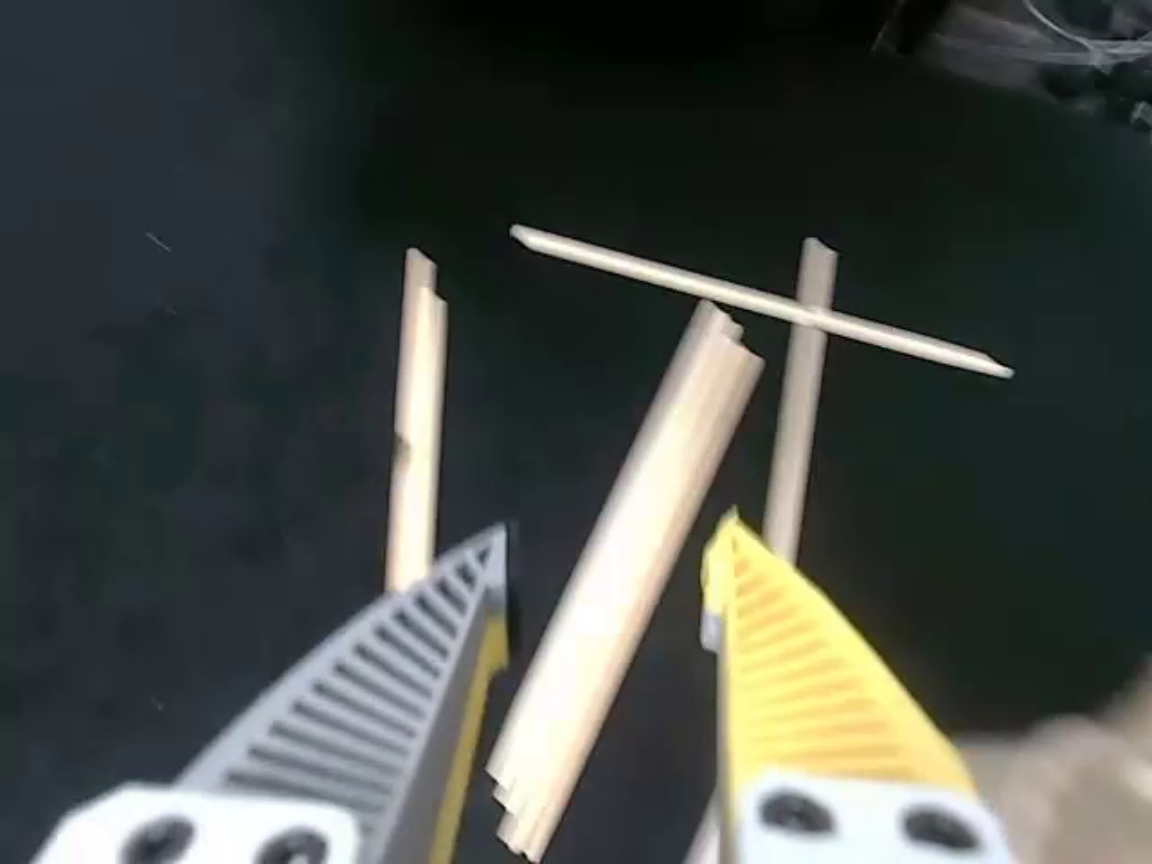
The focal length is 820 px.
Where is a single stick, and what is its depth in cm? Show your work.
Location: (418, 413)
Endpoints: (395, 419), (442, 421)
Apparent size = √((442 - 395)² + (421 - 419)²) = 47 px
Actual size ≈ 1.7 cm
Depth = focal length · actual size / apparent size = 820 · 1.7 / 47 = 29.7 cm
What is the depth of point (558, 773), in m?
0.266
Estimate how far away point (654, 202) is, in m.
0.355
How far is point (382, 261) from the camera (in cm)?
33.3
